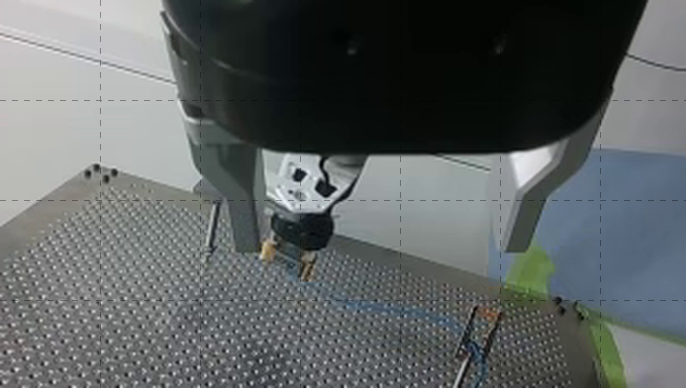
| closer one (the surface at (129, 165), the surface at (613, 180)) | the surface at (613, 180) |
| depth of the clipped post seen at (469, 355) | 0.68 m |
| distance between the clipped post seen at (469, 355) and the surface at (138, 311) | 0.38 m |
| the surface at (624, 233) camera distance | 1.32 m |
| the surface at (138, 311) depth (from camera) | 0.78 m |
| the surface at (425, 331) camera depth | 0.89 m |
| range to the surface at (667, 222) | 1.33 m |
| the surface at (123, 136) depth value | 1.59 m |
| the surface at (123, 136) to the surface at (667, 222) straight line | 1.19 m |
